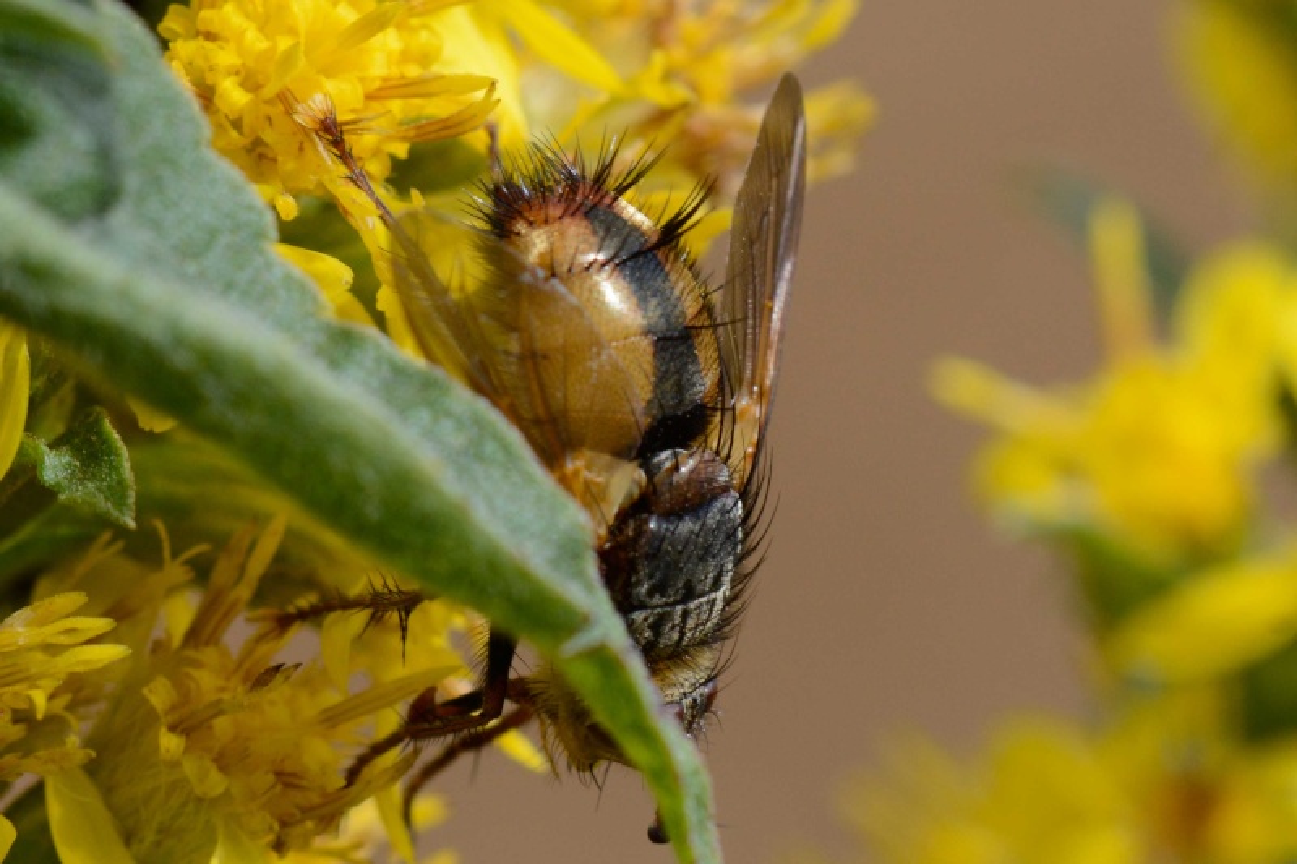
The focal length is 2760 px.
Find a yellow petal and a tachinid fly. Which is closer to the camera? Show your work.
Yellow petal: at (1121, 276), depth: about 7.3 cm
Tachinid fly: at (615, 406), depth: about 4.1 cm
Comparison: 4.1 < 7.3
Closer to the camera: tachinid fly
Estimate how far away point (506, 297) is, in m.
0.040
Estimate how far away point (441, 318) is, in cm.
3.9
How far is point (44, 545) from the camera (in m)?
0.039
